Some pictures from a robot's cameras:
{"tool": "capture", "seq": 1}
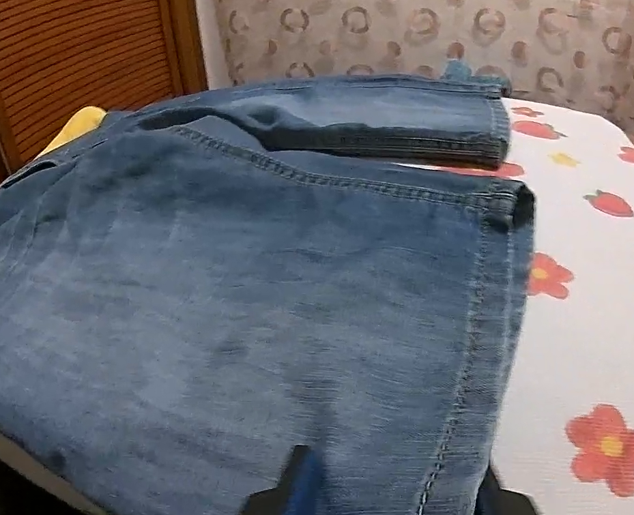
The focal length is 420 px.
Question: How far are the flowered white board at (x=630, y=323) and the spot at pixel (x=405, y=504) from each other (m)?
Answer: 0.136 meters

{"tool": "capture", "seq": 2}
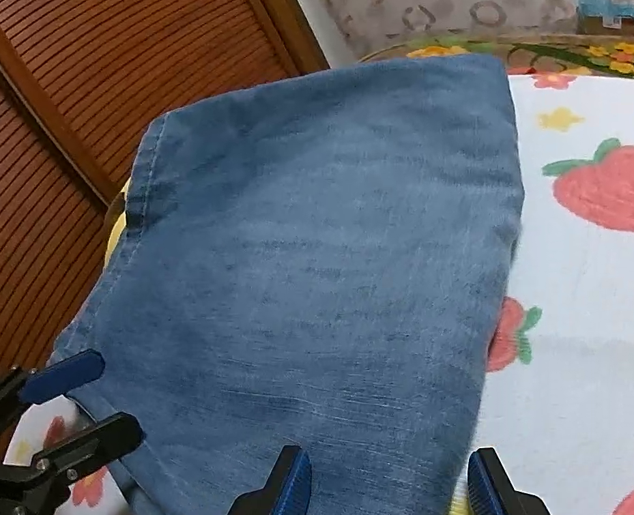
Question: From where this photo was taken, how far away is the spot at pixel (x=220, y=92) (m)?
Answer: 1.056 meters

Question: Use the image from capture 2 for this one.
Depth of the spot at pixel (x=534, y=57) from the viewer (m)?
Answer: 1.007 meters

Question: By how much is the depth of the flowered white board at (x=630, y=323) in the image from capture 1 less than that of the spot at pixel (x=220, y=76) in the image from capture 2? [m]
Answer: 0.902 meters

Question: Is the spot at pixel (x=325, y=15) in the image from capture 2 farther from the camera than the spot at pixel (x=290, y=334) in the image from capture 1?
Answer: yep

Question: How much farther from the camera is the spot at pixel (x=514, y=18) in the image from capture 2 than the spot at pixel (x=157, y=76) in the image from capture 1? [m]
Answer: 0.289 meters

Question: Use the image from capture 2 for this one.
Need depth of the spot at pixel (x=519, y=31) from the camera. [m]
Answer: 1.600 meters

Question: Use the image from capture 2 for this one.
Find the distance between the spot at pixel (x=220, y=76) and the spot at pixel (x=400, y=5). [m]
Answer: 1.223 meters

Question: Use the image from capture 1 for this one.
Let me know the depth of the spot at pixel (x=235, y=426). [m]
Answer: 0.129 meters

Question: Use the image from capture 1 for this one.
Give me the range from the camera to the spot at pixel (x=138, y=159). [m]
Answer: 0.262 meters

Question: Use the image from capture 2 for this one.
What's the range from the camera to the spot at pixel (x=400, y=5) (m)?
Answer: 1.804 meters

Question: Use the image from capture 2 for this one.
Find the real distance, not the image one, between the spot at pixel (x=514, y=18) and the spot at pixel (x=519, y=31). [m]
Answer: 0.064 meters

